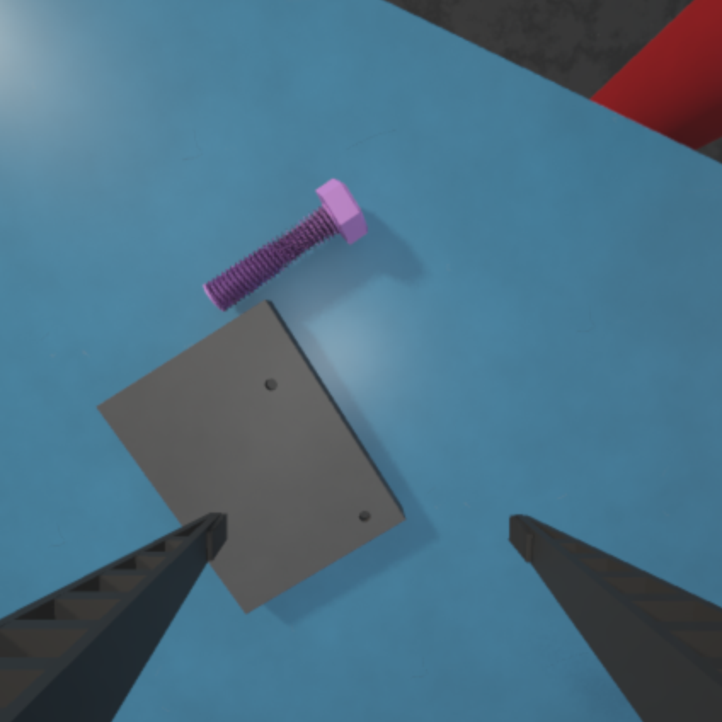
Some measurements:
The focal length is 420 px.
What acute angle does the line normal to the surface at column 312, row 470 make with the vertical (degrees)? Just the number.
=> 0
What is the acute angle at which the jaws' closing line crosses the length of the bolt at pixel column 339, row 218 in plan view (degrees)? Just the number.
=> 34
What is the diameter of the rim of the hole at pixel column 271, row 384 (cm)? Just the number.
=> 0.7
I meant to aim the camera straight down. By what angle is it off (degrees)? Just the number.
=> 5
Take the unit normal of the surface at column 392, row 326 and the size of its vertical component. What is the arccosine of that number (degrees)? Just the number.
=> 0
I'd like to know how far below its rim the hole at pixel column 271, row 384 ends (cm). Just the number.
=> 0.7
